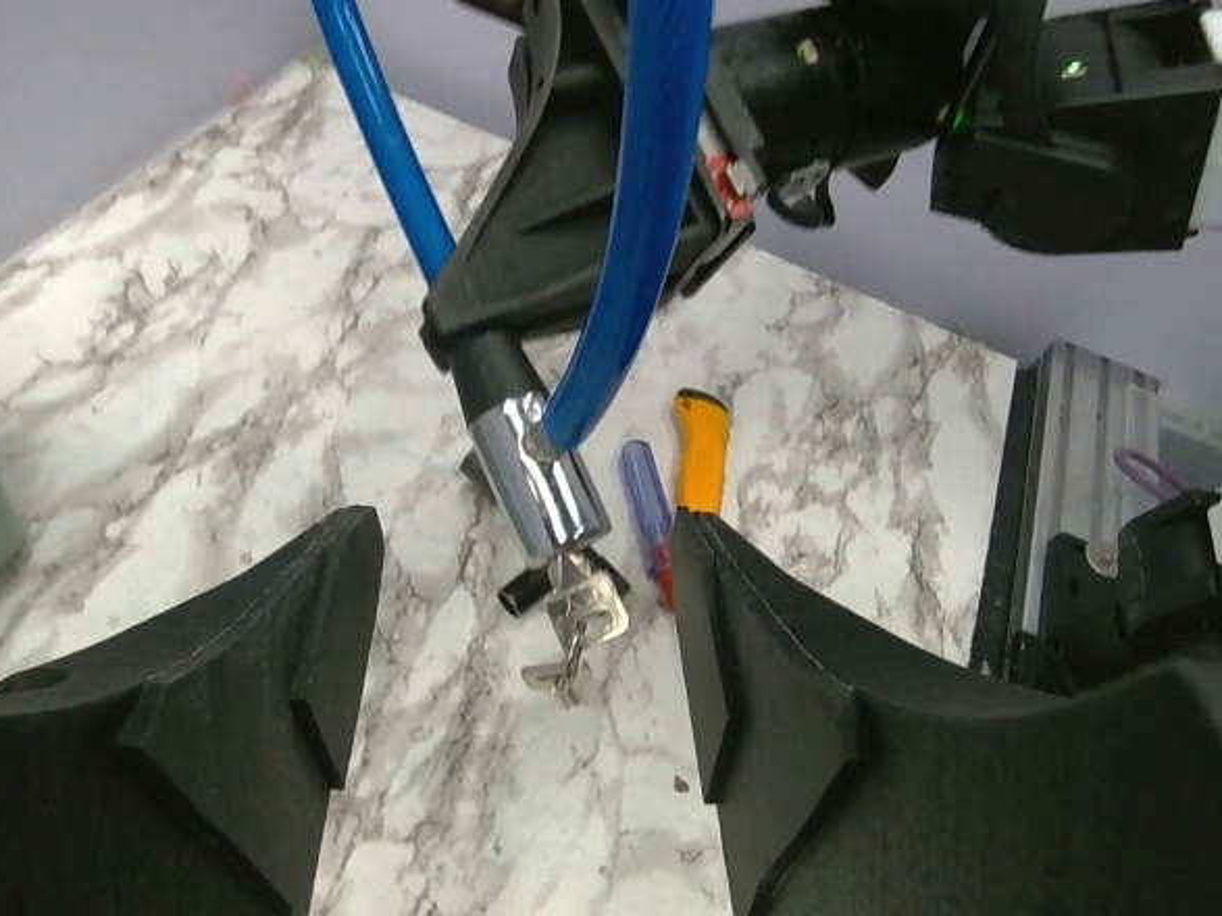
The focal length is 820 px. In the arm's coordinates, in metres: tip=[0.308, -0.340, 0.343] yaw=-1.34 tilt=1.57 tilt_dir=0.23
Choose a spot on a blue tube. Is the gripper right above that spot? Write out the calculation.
Blue tube: at (415, 202)
Going straight down, the gripper lands at: (456, 883)
Offset right in the image: about -0.033 m
Offset up in the image: about 0.112 m
Image right, in the arm's axes = (cos(yaw), sin(yaw)) = (cos(-1.34), sin(-1.34)) = (0.229, -0.973)
Image up, in the arm's axes = (-sin(yaw), cos(yaw)) = (0.973, 0.229)
Move = offset right * image right + offset up * image up = -0.033 * (0.229, -0.973) + 0.112 * (0.973, 0.229) = (0.101, 0.058) m
New position = tip + move = (0.308, -0.340) + (0.101, 0.058) = (0.409, -0.282) m
Length of the move = sqrt(0.101^2 + 0.058^2) = 0.116 m
Lined up (within 0.02 m)? 0.116 >= 0.02, so no
